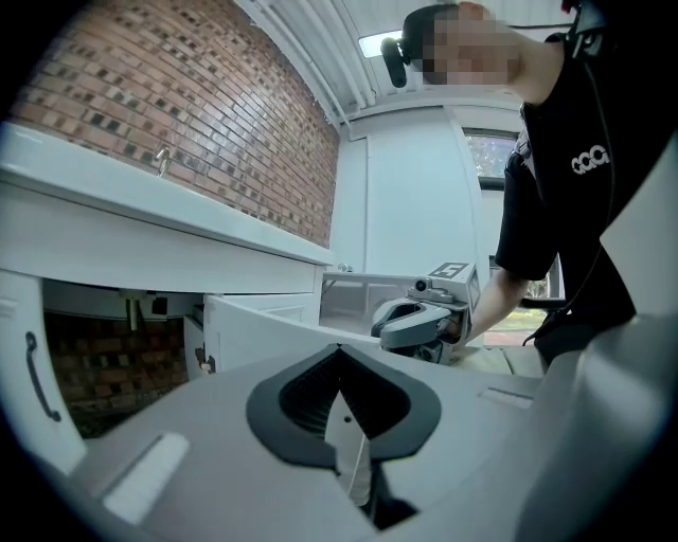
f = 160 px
What depth would a depth sensor at the camera report for point (233, 194) in cm? about 67.5cm
40cm: is point (202, 234) farther than that from the camera? Write 1 for yes and 0 for no. 0
i need the depth for point (222, 141)
Report lengths in cm. about 55.7cm
